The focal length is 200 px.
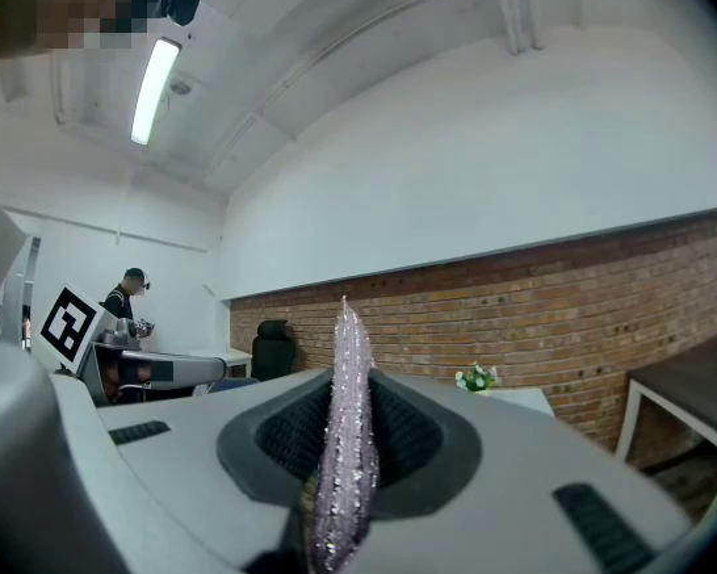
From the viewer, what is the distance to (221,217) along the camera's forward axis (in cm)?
261.3

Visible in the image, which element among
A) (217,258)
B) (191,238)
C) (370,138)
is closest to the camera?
(370,138)

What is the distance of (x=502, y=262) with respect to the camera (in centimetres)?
87.2

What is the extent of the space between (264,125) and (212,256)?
193.8 centimetres

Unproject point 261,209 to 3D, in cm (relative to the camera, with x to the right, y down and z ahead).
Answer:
(-105.6, -84.0, 194.8)

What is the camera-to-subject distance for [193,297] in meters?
2.226

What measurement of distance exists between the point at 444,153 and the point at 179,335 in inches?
128.90

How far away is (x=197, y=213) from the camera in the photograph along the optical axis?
2300 millimetres

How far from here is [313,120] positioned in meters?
1.585

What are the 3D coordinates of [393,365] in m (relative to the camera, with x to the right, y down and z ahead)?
(0.208, 0.472, 1.150)

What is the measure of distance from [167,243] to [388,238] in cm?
282.3

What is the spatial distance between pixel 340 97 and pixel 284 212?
47.21 inches

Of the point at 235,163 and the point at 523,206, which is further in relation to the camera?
the point at 235,163

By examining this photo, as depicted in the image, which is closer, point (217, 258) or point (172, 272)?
point (172, 272)

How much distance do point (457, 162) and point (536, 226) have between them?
51.2cm

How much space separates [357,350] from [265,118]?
2.377m

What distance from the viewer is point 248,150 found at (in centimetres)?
187.3

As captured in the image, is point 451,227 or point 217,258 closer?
point 451,227

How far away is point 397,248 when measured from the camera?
1.049m

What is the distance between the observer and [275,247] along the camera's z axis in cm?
171.0

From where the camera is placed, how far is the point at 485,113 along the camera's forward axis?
0.779 metres

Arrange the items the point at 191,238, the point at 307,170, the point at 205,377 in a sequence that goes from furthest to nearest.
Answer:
the point at 191,238
the point at 307,170
the point at 205,377

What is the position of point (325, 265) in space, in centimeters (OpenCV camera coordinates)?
(-22.7, -14.2, 133.2)
